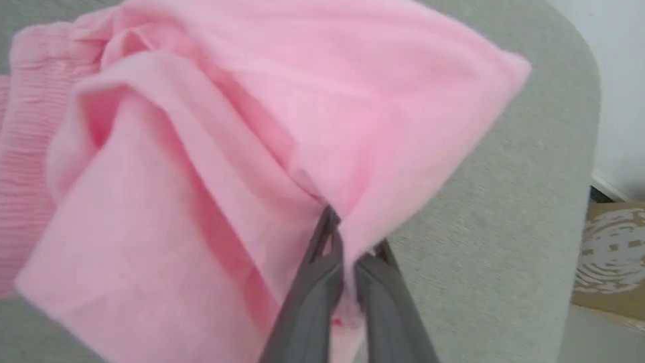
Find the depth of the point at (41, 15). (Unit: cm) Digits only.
16.2
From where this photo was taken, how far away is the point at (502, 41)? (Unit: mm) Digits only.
263
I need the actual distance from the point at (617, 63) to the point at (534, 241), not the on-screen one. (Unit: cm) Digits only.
40.1
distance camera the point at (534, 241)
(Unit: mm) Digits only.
237
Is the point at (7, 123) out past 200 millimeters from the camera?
no
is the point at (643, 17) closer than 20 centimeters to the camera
no
